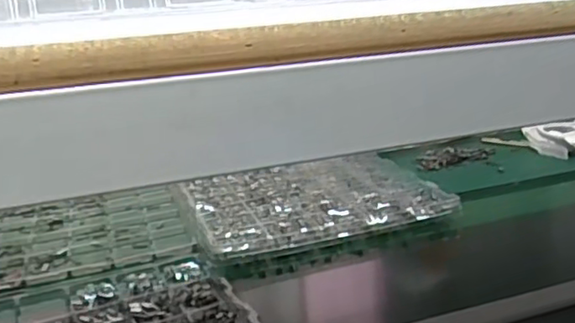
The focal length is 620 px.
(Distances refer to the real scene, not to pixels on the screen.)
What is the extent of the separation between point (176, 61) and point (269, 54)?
3.5 cm

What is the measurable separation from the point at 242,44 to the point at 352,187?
1159 millimetres

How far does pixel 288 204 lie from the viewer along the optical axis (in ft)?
4.22

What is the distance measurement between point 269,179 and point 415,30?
119.5cm

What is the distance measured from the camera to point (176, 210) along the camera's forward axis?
1.32 m

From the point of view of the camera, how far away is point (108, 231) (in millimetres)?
1271

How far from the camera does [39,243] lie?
1232 mm

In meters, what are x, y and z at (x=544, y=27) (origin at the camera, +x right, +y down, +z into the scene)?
(0.115, -0.060, 0.267)

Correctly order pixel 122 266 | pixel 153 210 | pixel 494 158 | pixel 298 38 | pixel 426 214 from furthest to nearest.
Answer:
pixel 494 158, pixel 153 210, pixel 426 214, pixel 122 266, pixel 298 38

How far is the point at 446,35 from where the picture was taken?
9.99 inches

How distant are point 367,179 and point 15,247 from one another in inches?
29.33

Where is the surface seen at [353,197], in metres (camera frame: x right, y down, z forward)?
(0.141, 0.076, 1.307)

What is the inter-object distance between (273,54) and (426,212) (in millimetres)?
1021

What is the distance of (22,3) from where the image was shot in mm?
461

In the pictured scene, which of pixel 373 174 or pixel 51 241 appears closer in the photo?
pixel 51 241

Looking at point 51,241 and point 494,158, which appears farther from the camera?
point 494,158

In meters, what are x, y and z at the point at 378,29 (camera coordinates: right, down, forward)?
(0.036, -0.053, 0.244)

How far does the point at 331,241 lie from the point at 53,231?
57.8 centimetres

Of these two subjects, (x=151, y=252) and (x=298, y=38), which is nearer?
(x=298, y=38)

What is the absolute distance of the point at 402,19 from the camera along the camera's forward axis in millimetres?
248

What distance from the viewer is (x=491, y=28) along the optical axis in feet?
0.85

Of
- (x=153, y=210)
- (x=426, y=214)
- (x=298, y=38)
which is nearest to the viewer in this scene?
(x=298, y=38)

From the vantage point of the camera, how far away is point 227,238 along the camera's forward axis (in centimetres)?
114.1
